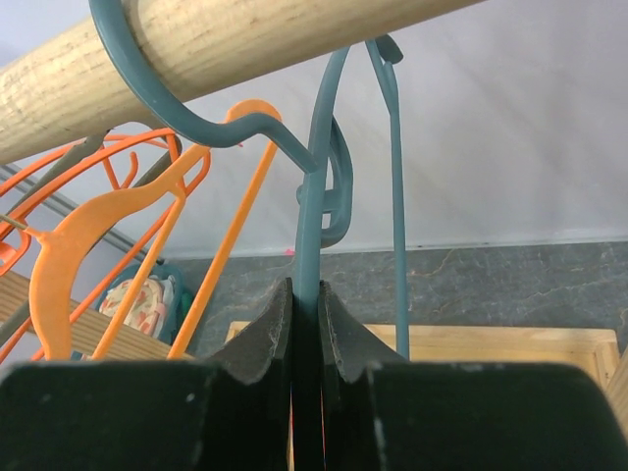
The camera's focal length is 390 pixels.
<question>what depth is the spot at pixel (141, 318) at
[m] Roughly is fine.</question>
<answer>0.76 m.</answer>
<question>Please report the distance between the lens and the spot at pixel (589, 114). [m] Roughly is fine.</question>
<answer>0.39 m.</answer>
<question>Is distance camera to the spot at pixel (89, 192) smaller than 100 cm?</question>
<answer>Yes.</answer>
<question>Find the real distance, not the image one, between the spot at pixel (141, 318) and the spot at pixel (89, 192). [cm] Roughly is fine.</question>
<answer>27 cm.</answer>
